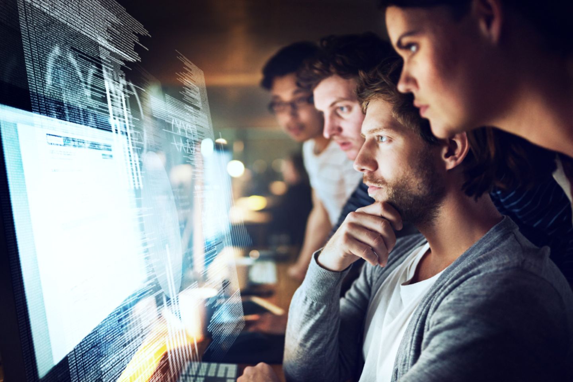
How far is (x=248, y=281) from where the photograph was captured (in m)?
1.11

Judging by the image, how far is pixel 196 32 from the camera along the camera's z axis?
39.8 inches

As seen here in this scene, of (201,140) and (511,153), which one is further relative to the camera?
(201,140)

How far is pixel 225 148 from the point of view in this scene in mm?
1070

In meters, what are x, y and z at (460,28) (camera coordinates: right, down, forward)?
(0.34, -0.32, 0.71)

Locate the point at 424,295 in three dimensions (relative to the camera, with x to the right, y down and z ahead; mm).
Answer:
(301, 227, 775)

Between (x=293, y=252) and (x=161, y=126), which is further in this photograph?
(x=293, y=252)

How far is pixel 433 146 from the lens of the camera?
785 millimetres

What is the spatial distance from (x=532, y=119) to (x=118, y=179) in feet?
2.87

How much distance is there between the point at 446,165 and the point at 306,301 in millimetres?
469

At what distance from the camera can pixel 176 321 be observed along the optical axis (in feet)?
2.97

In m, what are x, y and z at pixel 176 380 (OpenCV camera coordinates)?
(-0.29, 0.49, 0.93)

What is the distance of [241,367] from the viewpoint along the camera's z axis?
1.01 metres

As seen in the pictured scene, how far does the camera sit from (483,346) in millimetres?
634

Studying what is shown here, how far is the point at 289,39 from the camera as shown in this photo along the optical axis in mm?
1056

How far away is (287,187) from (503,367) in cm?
71

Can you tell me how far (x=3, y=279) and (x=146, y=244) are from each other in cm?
26

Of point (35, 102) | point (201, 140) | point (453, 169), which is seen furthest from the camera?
point (201, 140)

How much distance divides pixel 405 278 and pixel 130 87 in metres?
0.80

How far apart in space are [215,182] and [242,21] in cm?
47

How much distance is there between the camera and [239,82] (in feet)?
3.50

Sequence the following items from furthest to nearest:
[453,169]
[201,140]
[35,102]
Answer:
[201,140]
[453,169]
[35,102]

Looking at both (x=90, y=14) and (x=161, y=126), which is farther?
(x=161, y=126)
